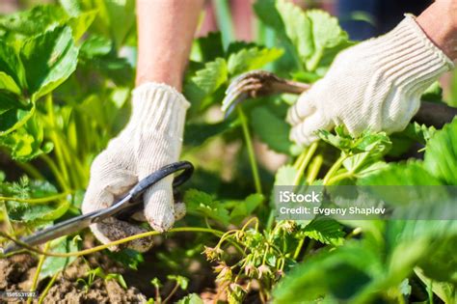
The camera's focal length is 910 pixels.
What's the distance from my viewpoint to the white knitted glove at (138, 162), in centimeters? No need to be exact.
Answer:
95 cm
